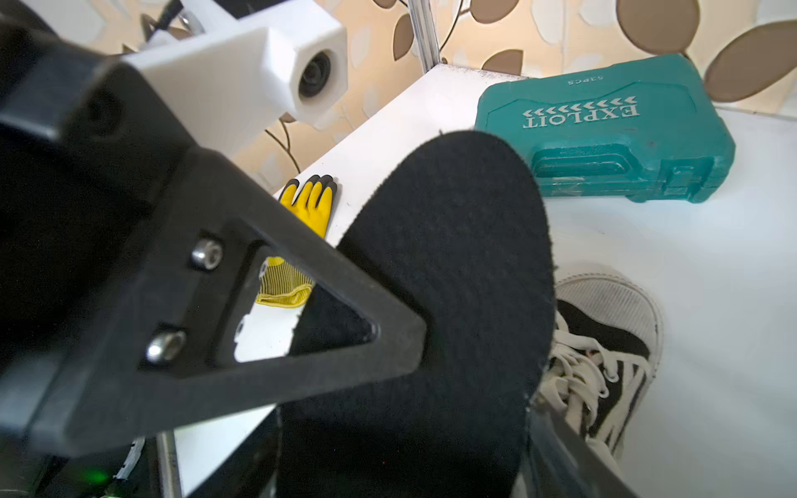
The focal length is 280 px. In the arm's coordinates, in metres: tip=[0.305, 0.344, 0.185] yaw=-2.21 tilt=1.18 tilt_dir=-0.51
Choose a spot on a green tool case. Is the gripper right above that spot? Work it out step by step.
Green tool case: pixel (618, 130)
Where the gripper would land: (404, 404)
Gap right in the image ≈ 0.207 m
Gap up in the image ≈ 0.262 m
Image right, in the arm's axes = (cos(yaw), sin(yaw)) = (cos(-2.21), sin(-2.21)) = (-0.597, -0.803)
Image up, in the arm's axes = (-sin(yaw), cos(yaw)) = (0.803, -0.597)
Move = gap right · image right + gap up · image up = 0.207 · (-0.597, -0.803) + 0.262 · (0.803, -0.597) = (0.087, -0.323) m
New position = tip + move = (0.305, 0.344) + (0.087, -0.323) = (0.392, 0.021) m
Distance to move = √(0.087² + (-0.323)²) = 0.335 m
Lined up (within 0.02 m)? 0.335 ≥ 0.02, so no
